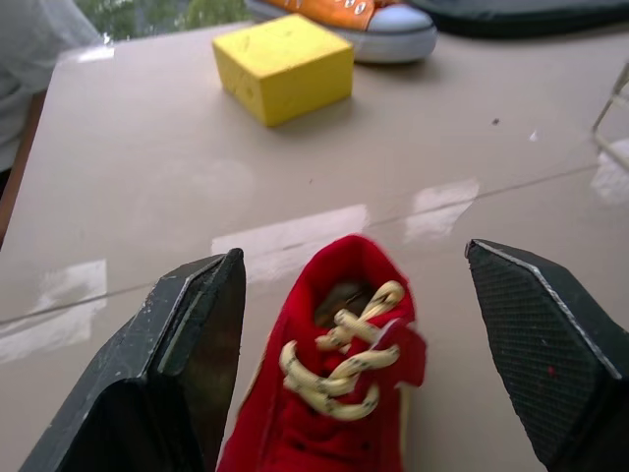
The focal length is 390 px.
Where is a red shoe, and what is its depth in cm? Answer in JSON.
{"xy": [324, 407], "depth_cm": 14.0}
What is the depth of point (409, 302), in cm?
15.4
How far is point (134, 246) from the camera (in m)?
0.258
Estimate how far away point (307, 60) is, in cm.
32.4
